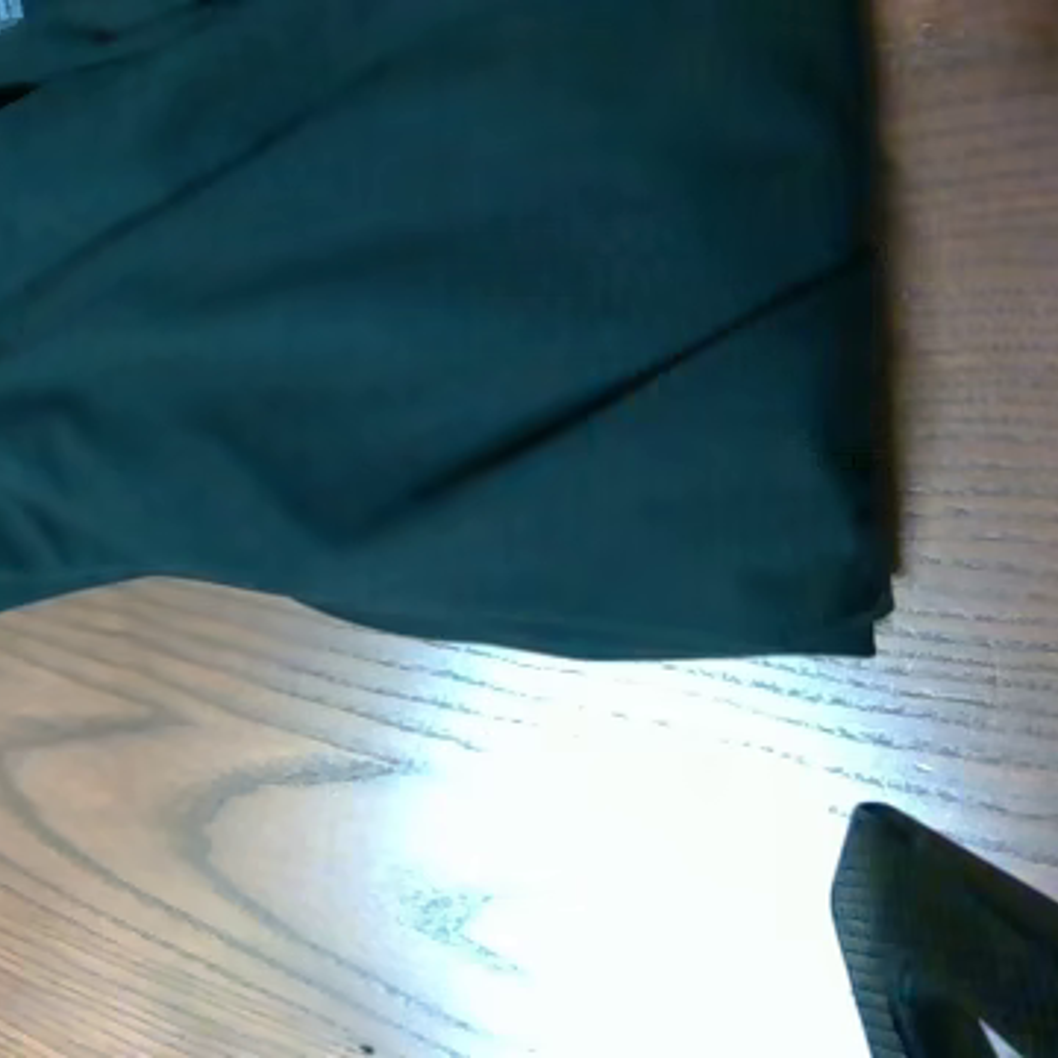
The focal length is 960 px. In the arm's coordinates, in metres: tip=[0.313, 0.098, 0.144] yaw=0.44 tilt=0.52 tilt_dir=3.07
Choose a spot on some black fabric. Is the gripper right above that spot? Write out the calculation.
Black fabric: pixel (336, 304)
Going straight down, the gripper lands at: (673, 577)
Error right in the image: about -0.088 m
Error up in the image: about 0.062 m
Image right, in the arm's axes = (cos(yaw), sin(yaw)) = (cos(0.44), sin(0.44)) = (0.905, 0.426)
Image up, in the arm's axes = (-sin(yaw), cos(yaw)) = (-0.426, 0.905)
Move = error right * image right + error up * image up = -0.088 * (0.905, 0.426) + 0.062 * (-0.426, 0.905) = (-0.106, 0.019) m
Goal = tip + move = (0.313, 0.098) + (-0.106, 0.019) = (0.207, 0.117) m
Distance to move = sqrt((-0.106)^2 + 0.019^2) = 0.108 m
Lined up (within 0.02 m)? 0.108 >= 0.02, so no
